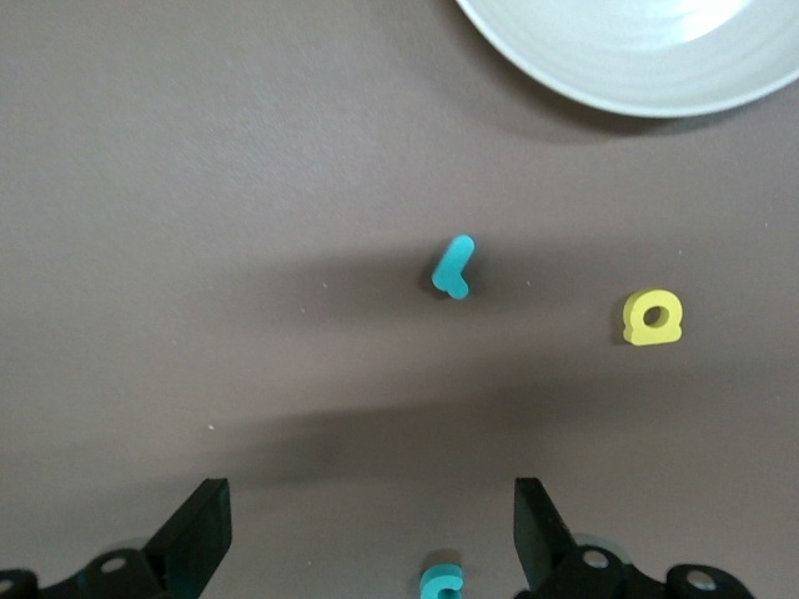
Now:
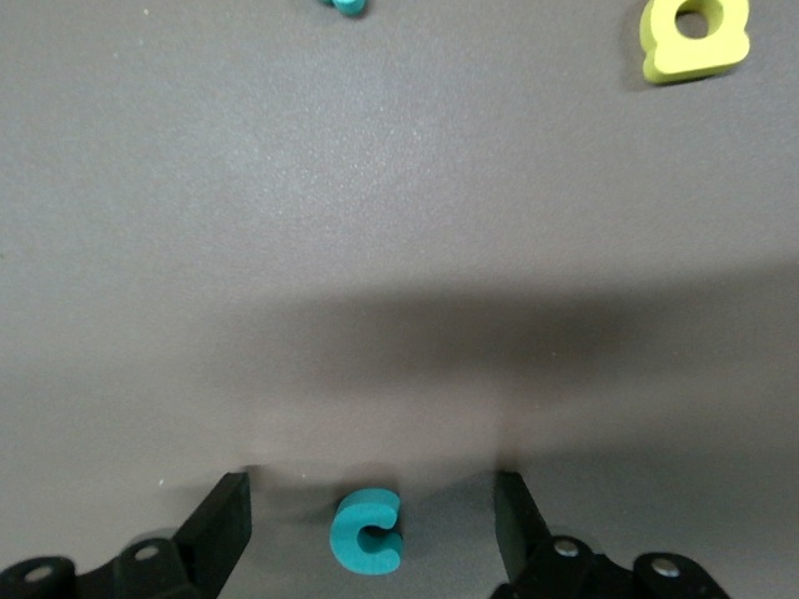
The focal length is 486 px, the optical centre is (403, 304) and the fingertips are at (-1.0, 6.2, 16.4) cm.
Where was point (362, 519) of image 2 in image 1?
[440, 585]
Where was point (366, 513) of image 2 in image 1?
[442, 582]
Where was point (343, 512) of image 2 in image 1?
[428, 583]
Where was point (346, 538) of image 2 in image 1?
[430, 597]
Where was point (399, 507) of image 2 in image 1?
[459, 574]
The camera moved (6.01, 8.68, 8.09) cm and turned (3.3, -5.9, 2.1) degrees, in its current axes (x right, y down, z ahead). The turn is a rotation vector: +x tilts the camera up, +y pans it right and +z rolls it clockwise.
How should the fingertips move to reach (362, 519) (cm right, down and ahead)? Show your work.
In image 1: (440, 585)
Lens distortion: small
Without the rotation = (440, 585) rotated by (-3.3, 5.9, -2.1) degrees = (505, 626)
Parallax in x = 505 - 362 = 143 px
Pixels from centre = 505 - 403 = 102 px
Depth = (focal length × move right - pixels from centre × move ahead) / parallax = (486 × 6.01 - 102 × 8.09) / 143 = (2920.86 - 825.18) / 143 = 2095.68 / 143 = 14.7 cm
Right of the camera = (x - centre x) × depth / focal length = (362 - 403) × 14.7 / 486 = -1.2 cm
Down from the camera = (y - centre y) × depth / focal length = (519 - 304) × 14.7 / 486 = 6.5 cm
Offset = (right, down, depth) - fingertips = (-1.2, 6.5, 14.7) - (-1.0, 6.2, 16.4) = (-0.2, 0.3, -1.7) cm
Between the fingers? yes
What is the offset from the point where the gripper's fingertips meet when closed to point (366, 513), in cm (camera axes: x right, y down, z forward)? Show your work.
In image 1: (442, 582)
Lens distortion: small
Without the rotation = (442, 582) rotated by (-3.3, 5.9, -2.1) degrees = (507, 622)
Parallax in x = 507 - 366 = 141 px
Pixels from centre = 507 - 403 = 104 px
Depth = (focal length × move right - pixels from centre × move ahead) / parallax = (486 × 6.01 - 104 × 8.09) / 141 = (2920.86 - 841.36) / 141 = 2079.5 / 141 = 14.7 cm
Right of the camera = (x - centre x) × depth / focal length = (366 - 403) × 14.7 / 486 = -1.1 cm
Down from the camera = (y - centre y) × depth / focal length = (513 - 304) × 14.7 / 486 = 6.3 cm
Offset = (right, down, depth) - fingertips = (-1.1, 6.3, 14.7) - (-1.0, 6.2, 16.4) = (-0.1, 0.1, -1.7) cm
Between the fingers? yes
